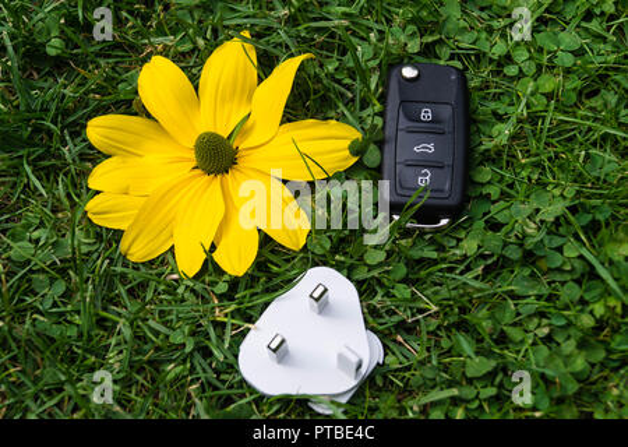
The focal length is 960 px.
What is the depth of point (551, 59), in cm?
43.2
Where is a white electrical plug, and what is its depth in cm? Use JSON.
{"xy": [311, 341], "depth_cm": 40.1}
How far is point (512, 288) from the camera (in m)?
0.41
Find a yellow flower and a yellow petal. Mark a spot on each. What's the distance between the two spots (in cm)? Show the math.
Yellow flower: at (205, 161), depth ≈ 40.3 cm
Yellow petal: at (310, 145), depth ≈ 40.8 cm
Offset in the image plane ≈ 4.4 cm
Depth offset = 40.8 - 40.3 = 0.5 cm
Distance = sqrt(offset in the image plane^2 + depth offset^2) = sqrt(4.4^2 + 0.5^2) = 4.4 cm
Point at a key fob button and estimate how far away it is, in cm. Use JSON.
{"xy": [423, 179], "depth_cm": 40.6}
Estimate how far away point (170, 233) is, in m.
0.41
